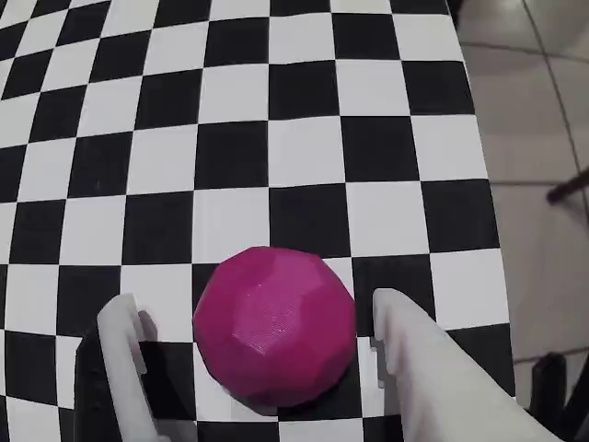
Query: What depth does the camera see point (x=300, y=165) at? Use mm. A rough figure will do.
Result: Roughly 136 mm from the viewpoint.
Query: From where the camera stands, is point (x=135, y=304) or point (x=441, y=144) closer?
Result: That would be point (x=135, y=304).
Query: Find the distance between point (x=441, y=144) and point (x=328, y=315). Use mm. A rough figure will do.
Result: I get 69 mm.
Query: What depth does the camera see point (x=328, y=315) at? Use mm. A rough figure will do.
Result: That's 95 mm.
